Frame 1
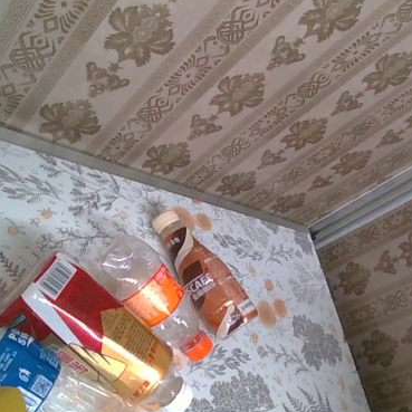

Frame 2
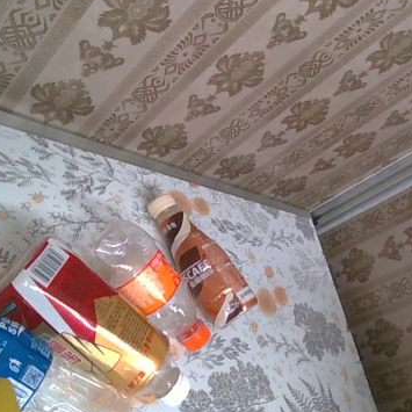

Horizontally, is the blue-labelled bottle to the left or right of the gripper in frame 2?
Left
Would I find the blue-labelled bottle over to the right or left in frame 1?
Left
